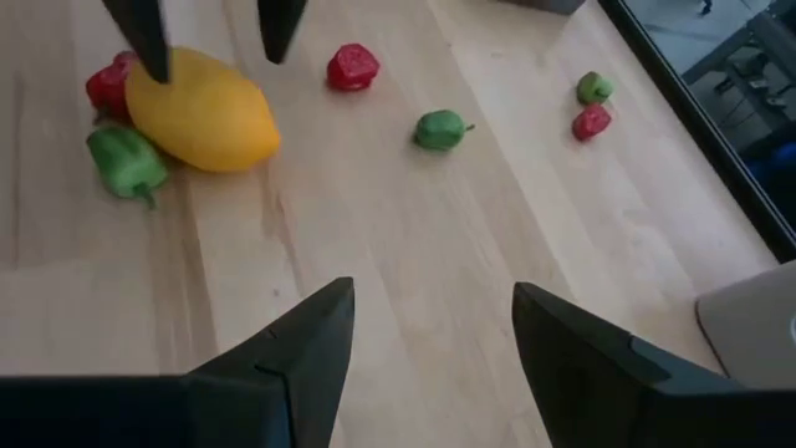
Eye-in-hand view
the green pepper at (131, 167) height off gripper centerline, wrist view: up by 1.5 centimeters
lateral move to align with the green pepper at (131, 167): left by 14.1 centimeters
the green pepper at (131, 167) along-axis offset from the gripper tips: 9.7 centimeters
